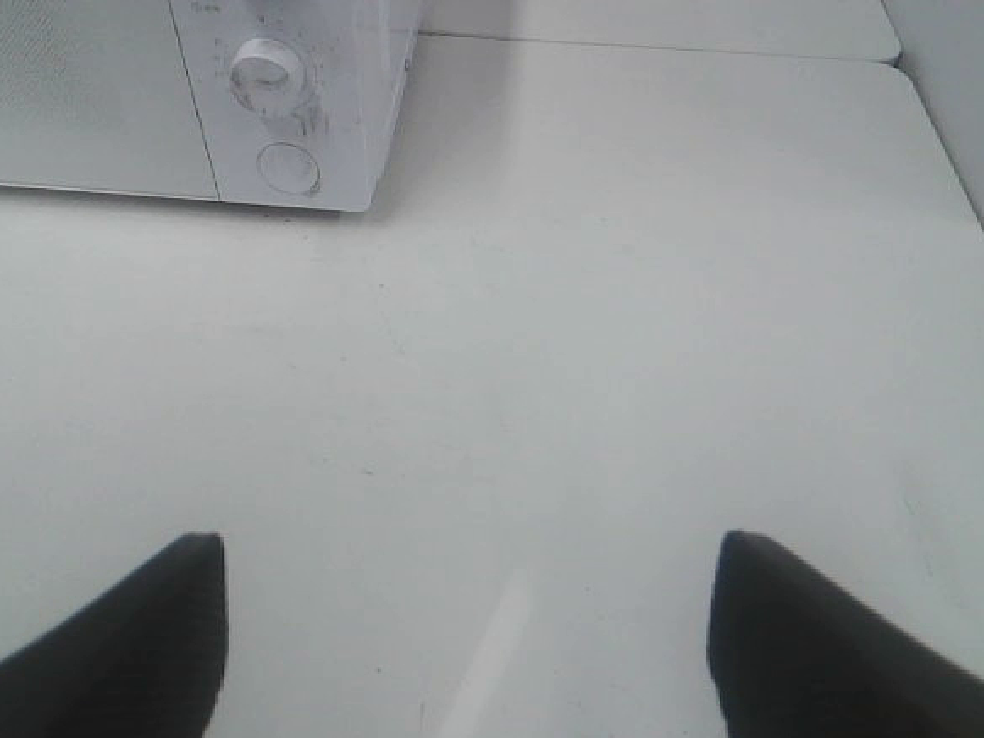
Which side edge of the image, right or left, would the round button at (287, 165) reach first if pushed sideways along the shortest route out? left
Which way should the wrist camera pan, left or right, to bring the white microwave at (263, 102) to the middle of the image? left
Suppose the round button at (287, 165) gets flicked horizontally so it crosses the whole picture before leaving. Does it go right or left? right
